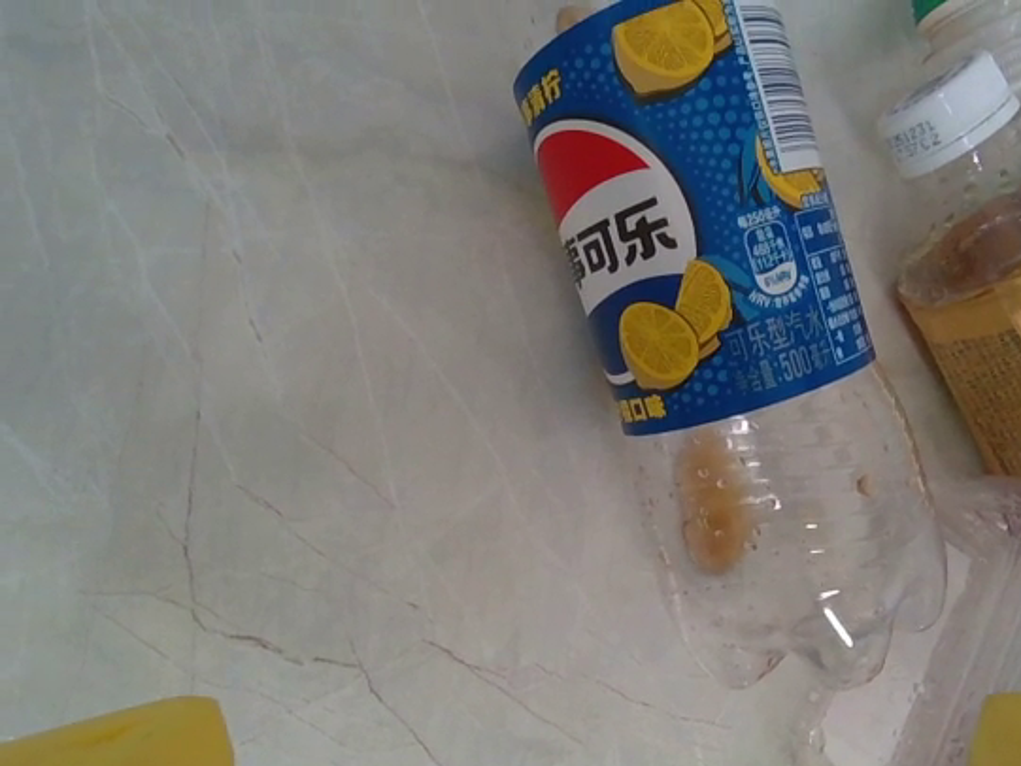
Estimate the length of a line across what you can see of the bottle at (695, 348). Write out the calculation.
True span ≈ 5.3 cm
Opposite edges: (606, 376), (857, 300)
Span in the image = √((857 − 606)² + (376 − 300)²) = 262 px
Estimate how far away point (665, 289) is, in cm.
13.9
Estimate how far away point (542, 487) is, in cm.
18.1
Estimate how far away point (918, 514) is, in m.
0.15
